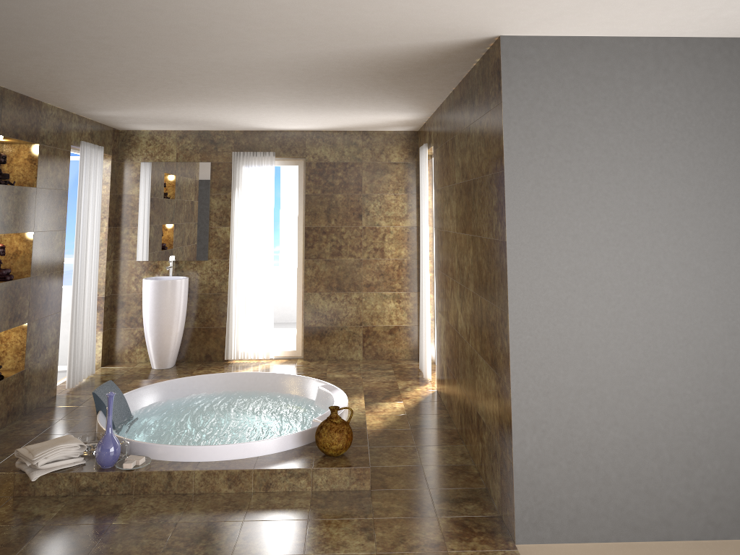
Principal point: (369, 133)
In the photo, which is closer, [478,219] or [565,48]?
[565,48]

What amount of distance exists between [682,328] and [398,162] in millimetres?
4141

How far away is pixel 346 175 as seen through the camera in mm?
6991

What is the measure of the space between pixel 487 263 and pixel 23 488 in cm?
290

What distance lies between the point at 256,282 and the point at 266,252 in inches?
13.3

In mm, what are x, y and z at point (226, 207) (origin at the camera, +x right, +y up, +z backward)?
(-1585, -808, -6899)

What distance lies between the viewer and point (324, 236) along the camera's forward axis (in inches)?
272

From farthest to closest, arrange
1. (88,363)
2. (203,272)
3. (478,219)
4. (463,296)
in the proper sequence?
(203,272) > (88,363) > (463,296) > (478,219)

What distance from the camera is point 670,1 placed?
9.09 ft

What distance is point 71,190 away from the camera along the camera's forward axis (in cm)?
661

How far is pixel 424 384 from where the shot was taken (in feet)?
18.9

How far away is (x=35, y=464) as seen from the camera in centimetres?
347

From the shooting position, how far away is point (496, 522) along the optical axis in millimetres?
3188

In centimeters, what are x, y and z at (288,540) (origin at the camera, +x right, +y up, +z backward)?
(-39, -197, -302)

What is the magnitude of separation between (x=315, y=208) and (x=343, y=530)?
4018 millimetres

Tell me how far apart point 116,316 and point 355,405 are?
3263 millimetres

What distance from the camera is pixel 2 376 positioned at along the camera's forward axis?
4622mm

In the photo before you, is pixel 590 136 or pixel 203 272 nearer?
pixel 590 136

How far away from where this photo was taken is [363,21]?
305 centimetres

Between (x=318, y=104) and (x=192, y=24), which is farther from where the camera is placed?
(x=318, y=104)

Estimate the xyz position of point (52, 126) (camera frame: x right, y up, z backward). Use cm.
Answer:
(-273, 7, -537)

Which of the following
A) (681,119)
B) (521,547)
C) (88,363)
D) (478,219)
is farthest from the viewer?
(88,363)

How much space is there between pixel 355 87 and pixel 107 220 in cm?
357
